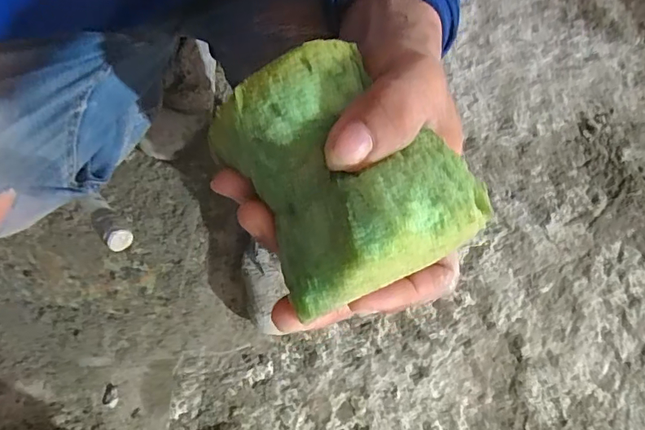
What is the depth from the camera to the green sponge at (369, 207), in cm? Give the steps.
Opposite edges: (289, 52), (405, 277)
Real span parallel to the image plane ≈ 9.4 cm
Span in pixels = √((405 − 289)² + (277 − 52)²) = 253 px
Focal length ≈ 480 px
Distance from the camera = focal length × real span ÷ span in pixels = 480 × 9.4 ÷ 253 = 17.8 cm
